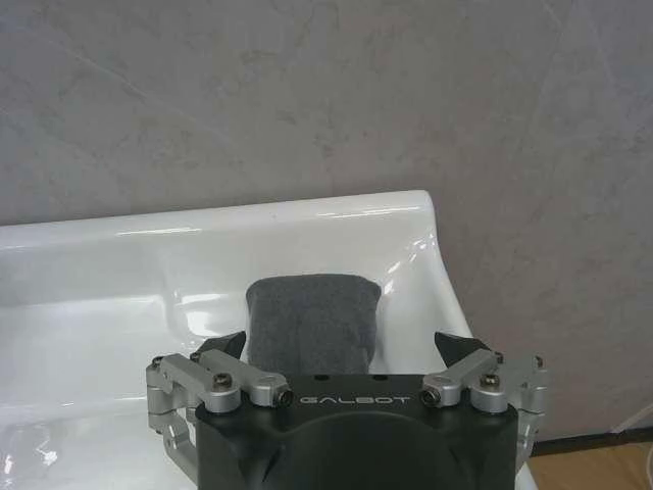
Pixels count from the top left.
[INFO] dist the surface at column 444, row 206 to the surface at column 78, row 329: 0.329 m
[INFO] distant one of the surface at column 17, row 197, the surface at column 413, row 40: the surface at column 17, row 197
[INFO] the surface at column 358, row 268 vs the surface at column 330, row 26 farther: the surface at column 358, row 268
[INFO] the surface at column 163, row 153 depth from viewpoint: 0.284 m
[INFO] measured depth of the surface at column 444, row 206: 0.358 m
[INFO] estimated depth of the surface at column 78, row 329: 0.324 m
[INFO] the surface at column 163, row 153 to the surface at column 413, row 40 dist: 0.186 m
